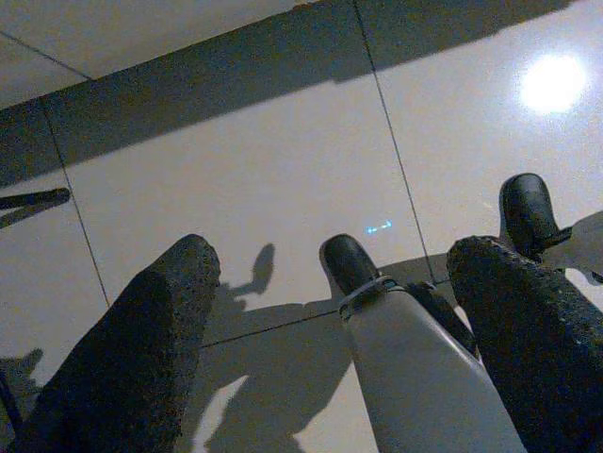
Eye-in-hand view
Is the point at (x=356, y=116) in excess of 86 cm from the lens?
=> no
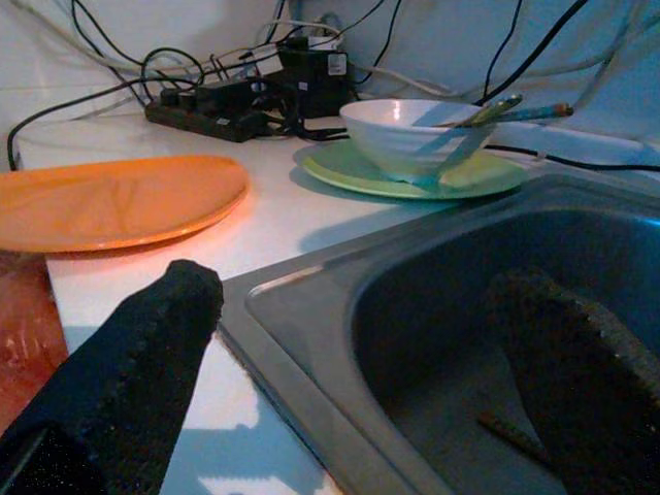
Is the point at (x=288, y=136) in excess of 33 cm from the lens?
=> yes
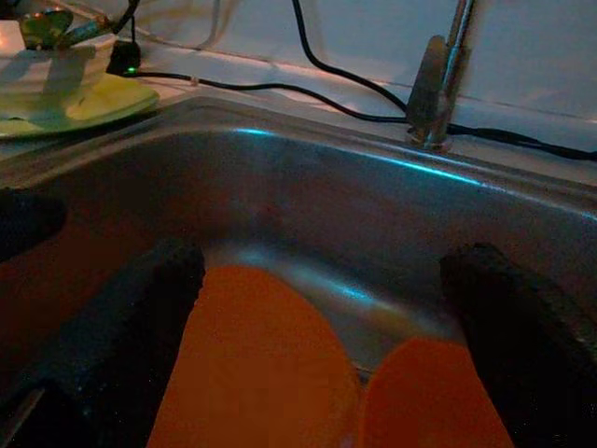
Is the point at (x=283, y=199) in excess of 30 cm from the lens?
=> yes
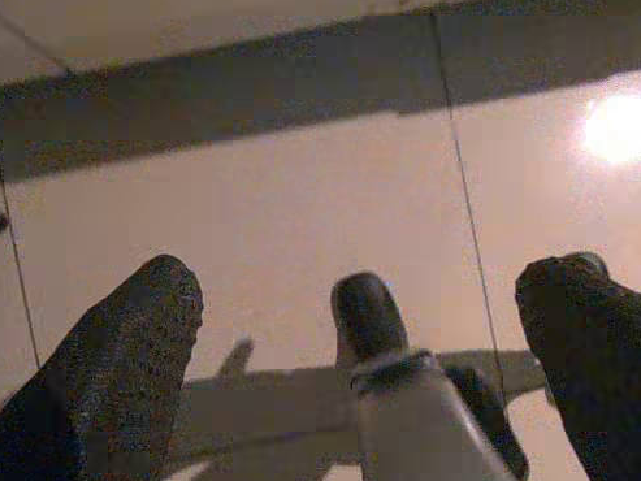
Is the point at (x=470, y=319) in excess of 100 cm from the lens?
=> no
